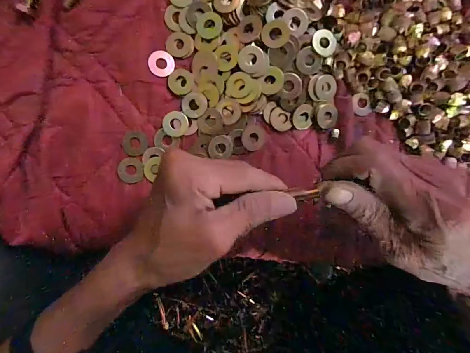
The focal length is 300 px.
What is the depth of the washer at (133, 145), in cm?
28.2
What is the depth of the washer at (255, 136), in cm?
29.1
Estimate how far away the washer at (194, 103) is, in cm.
28.1
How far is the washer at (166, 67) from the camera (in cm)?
28.1
